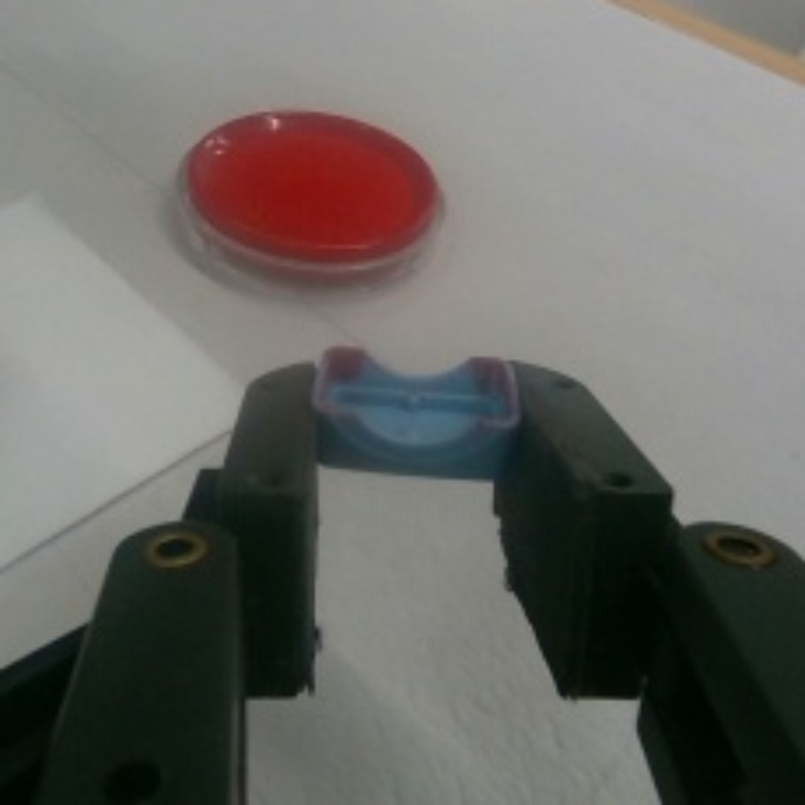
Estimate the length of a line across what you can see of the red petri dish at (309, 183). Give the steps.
Actual size: about 7.5 cm
Edge pixels: (187, 196), (442, 196)
Apparent size = 442 - 187 = 255 px
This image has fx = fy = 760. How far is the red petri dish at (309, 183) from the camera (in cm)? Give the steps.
Distance from the camera = focal length * actual size / apparent size = 760 * 7.5 / 255 = 22.4 cm
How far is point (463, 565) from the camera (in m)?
0.160
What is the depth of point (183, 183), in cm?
22.0
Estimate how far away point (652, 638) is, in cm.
7.1
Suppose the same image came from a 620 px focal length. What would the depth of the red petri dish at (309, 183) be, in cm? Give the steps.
Distance from the camera = focal length * actual size / apparent size = 620 * 7.5 / 255 = 18.2 cm
